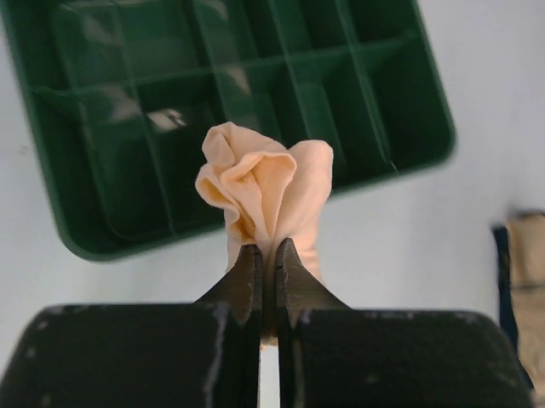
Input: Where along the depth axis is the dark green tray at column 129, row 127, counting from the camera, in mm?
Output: Looking through the camera, the dark green tray at column 129, row 127 is about 291mm away.
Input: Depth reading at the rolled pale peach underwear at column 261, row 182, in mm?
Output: From where the picture was taken, the rolled pale peach underwear at column 261, row 182 is about 134mm away.
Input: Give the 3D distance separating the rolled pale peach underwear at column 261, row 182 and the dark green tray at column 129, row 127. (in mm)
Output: From the rolled pale peach underwear at column 261, row 182 to the dark green tray at column 129, row 127 it is 208mm.
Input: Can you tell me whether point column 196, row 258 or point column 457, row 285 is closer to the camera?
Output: The nearer to the camera, of point column 196, row 258 and point column 457, row 285, is point column 196, row 258.
